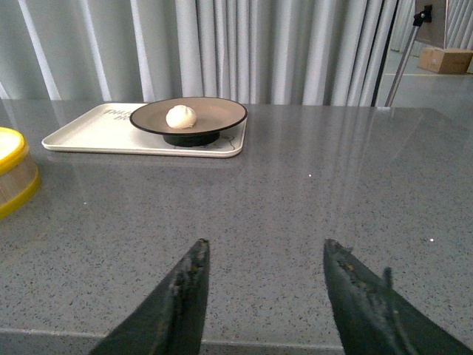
Aligning the TCP with the yellow-rimmed steamer basket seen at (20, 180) requires a shift to the left.
The range from the camera to the yellow-rimmed steamer basket is 39 centimeters.
